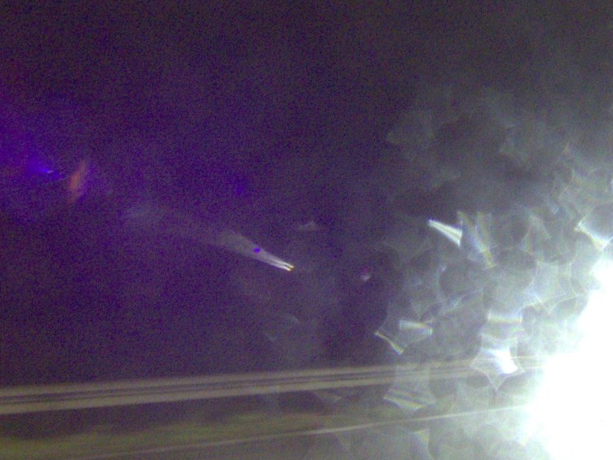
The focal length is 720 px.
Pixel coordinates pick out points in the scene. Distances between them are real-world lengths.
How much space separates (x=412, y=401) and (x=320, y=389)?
1.59m

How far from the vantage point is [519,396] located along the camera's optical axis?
1205cm

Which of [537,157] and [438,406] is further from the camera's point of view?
[537,157]

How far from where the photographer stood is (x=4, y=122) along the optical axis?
108 ft

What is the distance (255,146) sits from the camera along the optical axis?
28186 millimetres

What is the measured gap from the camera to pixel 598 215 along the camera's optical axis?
73.6 feet

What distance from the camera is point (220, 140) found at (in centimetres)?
3045

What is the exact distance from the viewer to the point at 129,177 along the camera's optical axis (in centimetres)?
2363

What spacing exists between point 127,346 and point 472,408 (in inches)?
282

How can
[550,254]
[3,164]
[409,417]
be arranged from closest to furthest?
[409,417] < [550,254] < [3,164]

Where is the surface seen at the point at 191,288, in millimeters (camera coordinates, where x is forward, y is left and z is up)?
(18453, 2772, -1417)

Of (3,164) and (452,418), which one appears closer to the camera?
(452,418)

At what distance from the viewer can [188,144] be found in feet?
94.9

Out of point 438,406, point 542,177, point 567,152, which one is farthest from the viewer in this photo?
point 567,152

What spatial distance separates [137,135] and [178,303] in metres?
15.5

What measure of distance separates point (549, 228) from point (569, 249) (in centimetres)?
179

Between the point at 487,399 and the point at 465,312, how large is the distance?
7.29 meters

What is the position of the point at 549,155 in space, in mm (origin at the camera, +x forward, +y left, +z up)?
(30568, -10494, 3114)

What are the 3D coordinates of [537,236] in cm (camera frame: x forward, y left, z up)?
(2138, -703, -15)

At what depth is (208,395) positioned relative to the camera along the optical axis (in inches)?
383

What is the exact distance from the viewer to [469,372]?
11.8 meters

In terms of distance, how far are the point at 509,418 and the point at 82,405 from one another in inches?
282

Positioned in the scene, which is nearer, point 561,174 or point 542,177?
point 542,177
